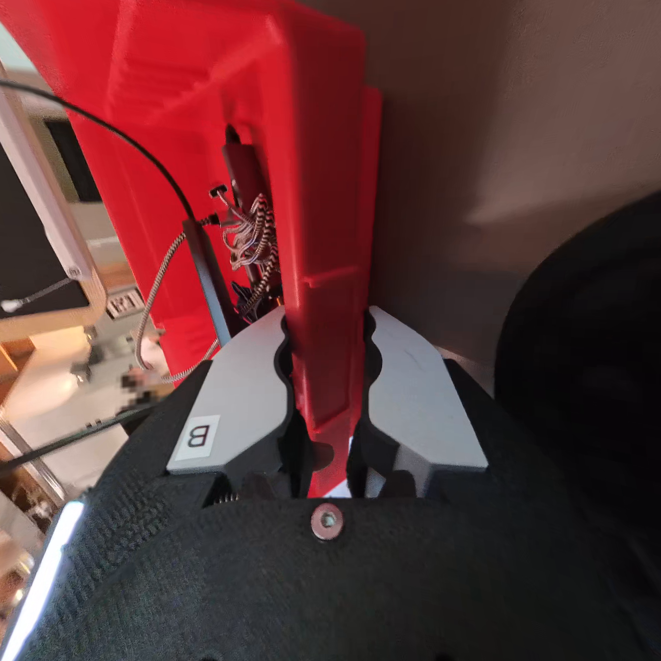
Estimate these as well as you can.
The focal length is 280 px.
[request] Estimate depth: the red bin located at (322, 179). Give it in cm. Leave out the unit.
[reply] 8.3
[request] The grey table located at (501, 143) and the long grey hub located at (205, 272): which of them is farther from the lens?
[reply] long grey hub
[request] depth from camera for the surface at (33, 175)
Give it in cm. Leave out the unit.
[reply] 28.3
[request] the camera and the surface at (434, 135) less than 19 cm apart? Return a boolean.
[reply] True
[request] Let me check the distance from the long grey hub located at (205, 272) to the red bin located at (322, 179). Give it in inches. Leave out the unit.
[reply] 4.2
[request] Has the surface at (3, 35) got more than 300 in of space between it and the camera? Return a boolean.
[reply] False
